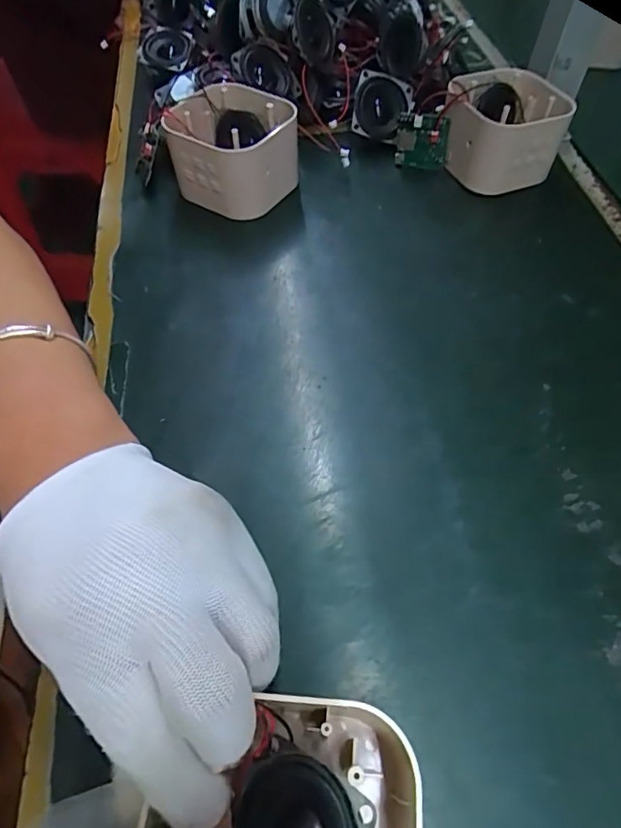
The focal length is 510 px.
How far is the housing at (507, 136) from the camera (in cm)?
43.3
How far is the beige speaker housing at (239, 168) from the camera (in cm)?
41.8
